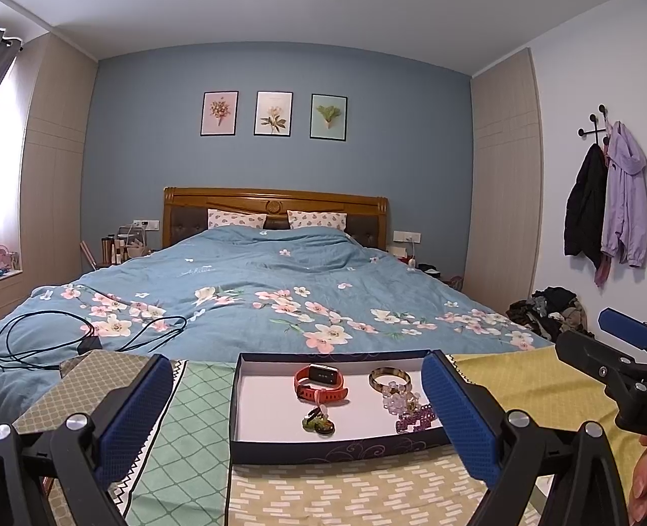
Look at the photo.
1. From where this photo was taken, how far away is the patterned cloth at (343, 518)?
roughly 0.6 ft
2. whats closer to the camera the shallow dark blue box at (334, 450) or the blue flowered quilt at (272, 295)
the shallow dark blue box
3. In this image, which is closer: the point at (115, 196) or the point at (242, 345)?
the point at (242, 345)
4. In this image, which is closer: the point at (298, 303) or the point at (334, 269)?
the point at (298, 303)
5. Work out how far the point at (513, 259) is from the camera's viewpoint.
roughly 6.8 ft
